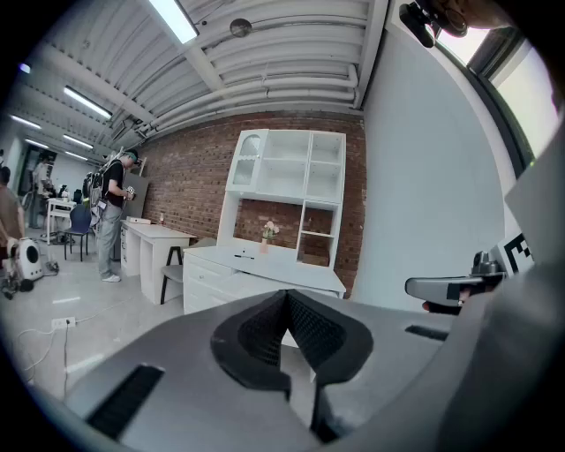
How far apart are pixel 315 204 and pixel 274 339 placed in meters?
1.028

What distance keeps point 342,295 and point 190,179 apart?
2.148 meters

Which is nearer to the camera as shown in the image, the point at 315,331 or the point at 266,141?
the point at 315,331

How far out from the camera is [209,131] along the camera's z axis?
64.52 inches

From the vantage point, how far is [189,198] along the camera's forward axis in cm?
159.0

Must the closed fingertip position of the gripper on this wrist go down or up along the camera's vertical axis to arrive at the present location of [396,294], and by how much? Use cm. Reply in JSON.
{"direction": "down", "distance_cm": 33.2}

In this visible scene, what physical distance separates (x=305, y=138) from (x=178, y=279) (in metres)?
1.695

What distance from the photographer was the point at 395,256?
2.120ft

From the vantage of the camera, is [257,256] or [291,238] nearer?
[257,256]

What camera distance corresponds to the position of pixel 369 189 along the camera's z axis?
3.747 ft

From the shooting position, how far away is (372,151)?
1063mm

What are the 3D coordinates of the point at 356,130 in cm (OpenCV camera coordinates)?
(85.8, -110.4, 126.5)

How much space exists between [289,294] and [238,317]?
0.046 meters

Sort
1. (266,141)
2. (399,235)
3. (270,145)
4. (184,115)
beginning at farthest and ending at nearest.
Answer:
(184,115), (270,145), (266,141), (399,235)

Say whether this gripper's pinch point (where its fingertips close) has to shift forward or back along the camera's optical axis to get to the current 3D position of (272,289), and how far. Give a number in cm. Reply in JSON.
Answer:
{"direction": "forward", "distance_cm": 57.0}

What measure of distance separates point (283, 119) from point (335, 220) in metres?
1.409

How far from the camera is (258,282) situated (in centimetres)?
70.0

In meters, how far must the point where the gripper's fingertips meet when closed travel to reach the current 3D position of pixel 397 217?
0.901

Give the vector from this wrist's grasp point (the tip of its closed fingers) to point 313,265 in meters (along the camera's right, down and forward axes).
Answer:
(0.222, 0.260, 0.856)

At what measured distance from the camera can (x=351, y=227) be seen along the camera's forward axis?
1209 mm

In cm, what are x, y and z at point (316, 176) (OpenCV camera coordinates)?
(32.2, -46.2, 122.9)

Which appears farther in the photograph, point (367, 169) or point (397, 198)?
point (367, 169)

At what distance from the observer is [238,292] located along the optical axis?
2.117ft

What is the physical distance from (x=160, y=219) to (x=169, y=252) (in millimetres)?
994

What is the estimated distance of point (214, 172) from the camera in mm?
1541

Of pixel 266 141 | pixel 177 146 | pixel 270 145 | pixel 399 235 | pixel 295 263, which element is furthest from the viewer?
pixel 177 146

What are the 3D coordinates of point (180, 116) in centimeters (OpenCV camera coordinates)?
(-166.1, -174.7, 147.6)
